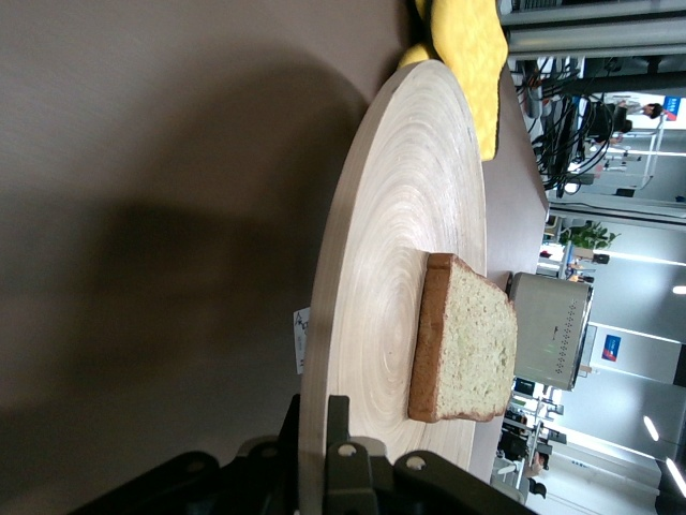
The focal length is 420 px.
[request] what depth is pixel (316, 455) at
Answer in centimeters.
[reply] Roughly 11.5 cm.
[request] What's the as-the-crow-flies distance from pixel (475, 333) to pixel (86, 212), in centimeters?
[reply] Approximately 26.1 cm.
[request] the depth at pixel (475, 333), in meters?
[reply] Somewhere near 0.308 m.
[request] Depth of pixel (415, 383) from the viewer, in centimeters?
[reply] I'd estimate 27.6 cm.
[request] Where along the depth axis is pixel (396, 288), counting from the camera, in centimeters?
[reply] Somewhere near 24.5 cm.
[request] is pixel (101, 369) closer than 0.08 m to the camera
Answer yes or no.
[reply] no
